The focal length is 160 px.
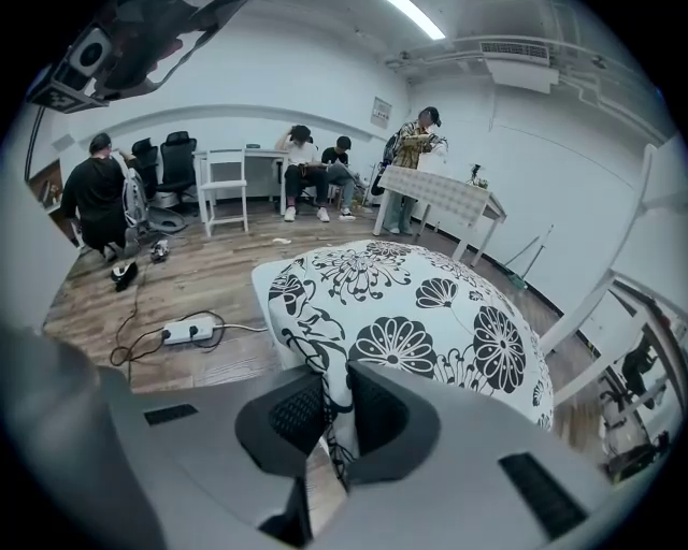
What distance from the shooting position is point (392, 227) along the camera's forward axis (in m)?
2.040

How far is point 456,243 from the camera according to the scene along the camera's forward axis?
2.504 m

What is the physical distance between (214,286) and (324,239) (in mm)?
985

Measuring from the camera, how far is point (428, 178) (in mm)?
1097

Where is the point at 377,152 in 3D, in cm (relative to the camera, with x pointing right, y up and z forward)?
(71.8, 260.1, 276.2)

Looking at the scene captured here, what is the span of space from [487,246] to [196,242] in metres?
3.682

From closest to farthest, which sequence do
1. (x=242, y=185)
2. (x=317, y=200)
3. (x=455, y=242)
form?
(x=242, y=185), (x=317, y=200), (x=455, y=242)

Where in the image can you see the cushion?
(430, 313)

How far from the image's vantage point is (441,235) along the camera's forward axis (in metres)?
2.639

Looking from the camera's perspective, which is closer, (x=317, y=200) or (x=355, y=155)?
(x=317, y=200)

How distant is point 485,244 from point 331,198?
269.5 cm

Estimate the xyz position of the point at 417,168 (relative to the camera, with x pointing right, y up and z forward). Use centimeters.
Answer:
(78.2, 116.1, 140.3)

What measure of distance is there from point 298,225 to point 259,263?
0.855 meters

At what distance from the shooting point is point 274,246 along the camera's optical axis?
3.915 ft

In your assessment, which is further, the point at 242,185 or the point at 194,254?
the point at 242,185

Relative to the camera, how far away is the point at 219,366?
0.446 metres

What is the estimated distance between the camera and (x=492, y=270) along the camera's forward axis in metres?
1.807

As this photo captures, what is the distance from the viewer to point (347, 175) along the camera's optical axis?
2157mm
